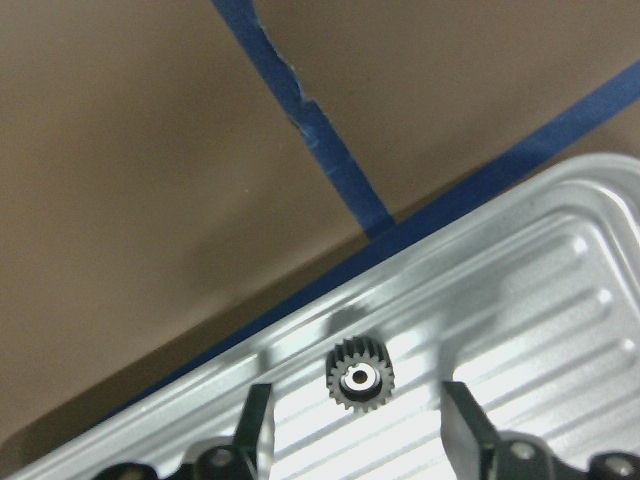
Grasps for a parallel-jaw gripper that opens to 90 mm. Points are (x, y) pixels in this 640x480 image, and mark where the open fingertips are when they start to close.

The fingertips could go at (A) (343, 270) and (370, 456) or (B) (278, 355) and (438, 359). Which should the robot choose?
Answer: B

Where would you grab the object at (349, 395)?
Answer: [[292, 371], [424, 361]]

